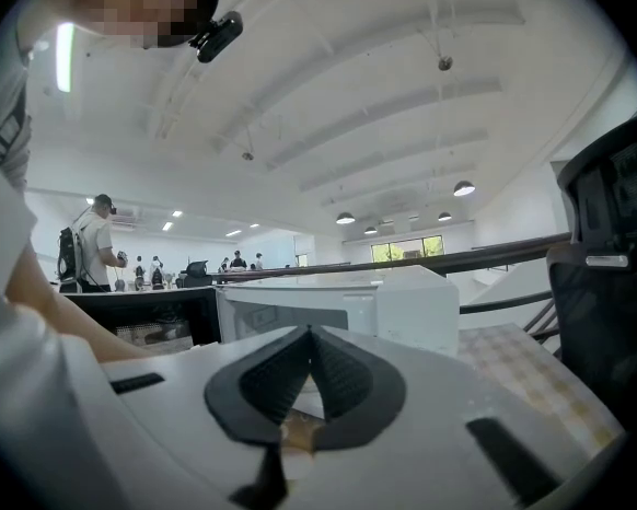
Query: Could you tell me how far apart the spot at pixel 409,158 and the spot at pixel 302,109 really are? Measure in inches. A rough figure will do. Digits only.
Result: 117
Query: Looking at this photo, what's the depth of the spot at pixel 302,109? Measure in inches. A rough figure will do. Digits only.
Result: 90
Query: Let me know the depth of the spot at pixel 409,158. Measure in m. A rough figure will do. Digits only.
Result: 3.60
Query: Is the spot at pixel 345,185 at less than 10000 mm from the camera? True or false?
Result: True.
